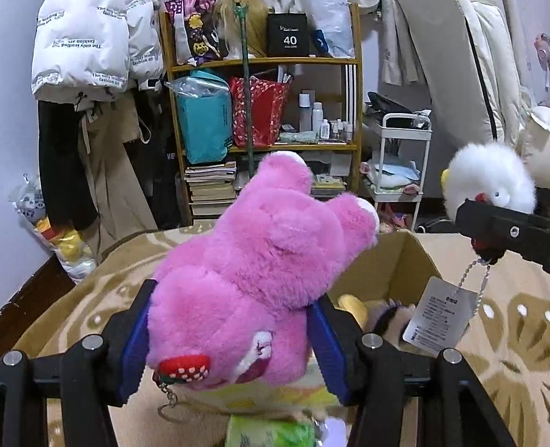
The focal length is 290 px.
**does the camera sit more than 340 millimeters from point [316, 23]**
Yes

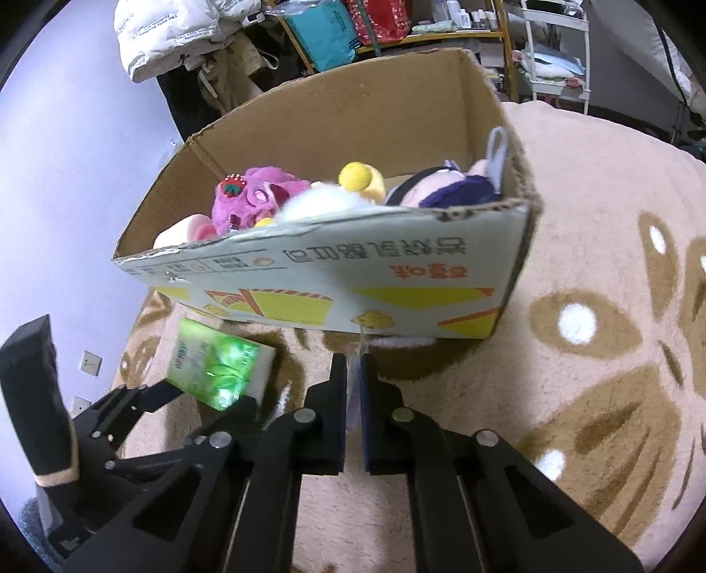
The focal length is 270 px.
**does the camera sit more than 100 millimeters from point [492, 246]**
No

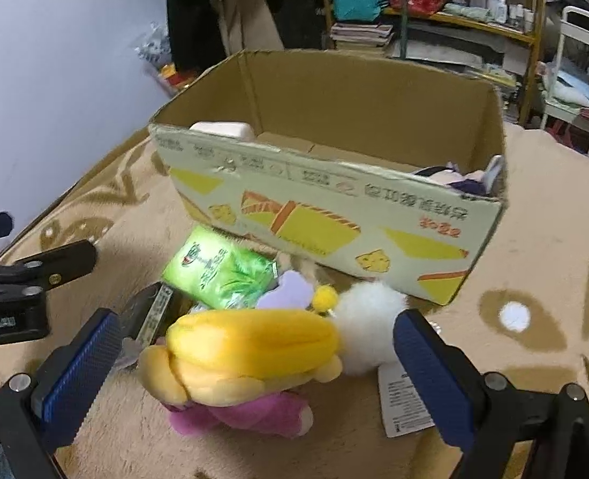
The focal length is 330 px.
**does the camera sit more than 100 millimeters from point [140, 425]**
Yes

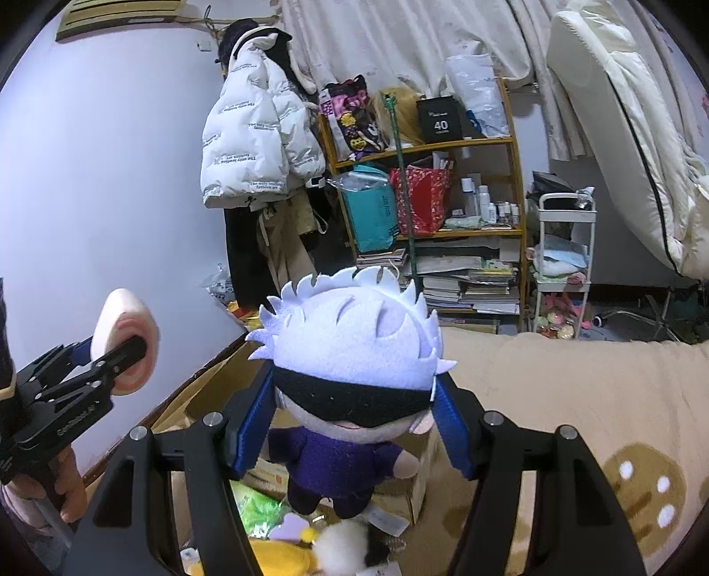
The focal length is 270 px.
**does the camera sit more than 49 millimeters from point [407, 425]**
Yes

